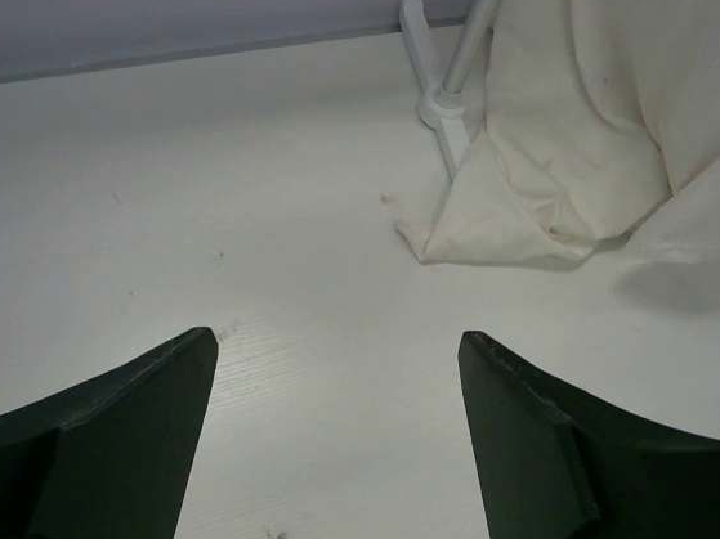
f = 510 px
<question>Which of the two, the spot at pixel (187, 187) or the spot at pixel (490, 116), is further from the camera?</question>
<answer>the spot at pixel (490, 116)</answer>
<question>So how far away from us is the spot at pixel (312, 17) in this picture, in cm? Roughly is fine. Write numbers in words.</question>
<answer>sixty-seven centimetres</answer>
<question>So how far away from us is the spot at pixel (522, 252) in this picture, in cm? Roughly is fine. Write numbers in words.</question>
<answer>fifty-five centimetres</answer>
